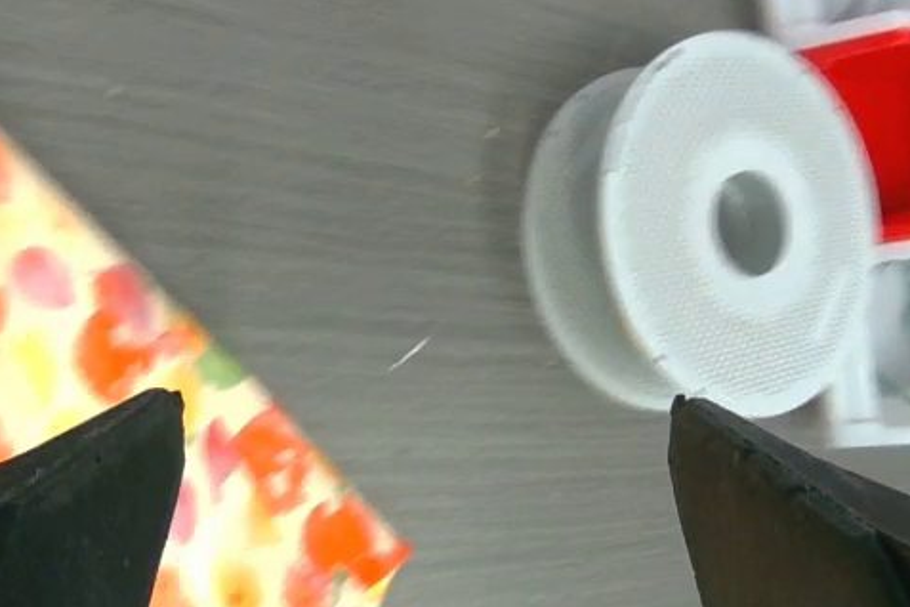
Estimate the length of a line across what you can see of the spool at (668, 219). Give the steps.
True size ≈ 20.0 cm
Edge pixels: (525, 209), (874, 234)
Size in the image = √((874 - 525)² + (234 - 209)²) = 350 px
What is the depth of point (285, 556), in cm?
34.4
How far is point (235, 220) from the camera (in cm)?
36.4
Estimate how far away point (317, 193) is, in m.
0.383
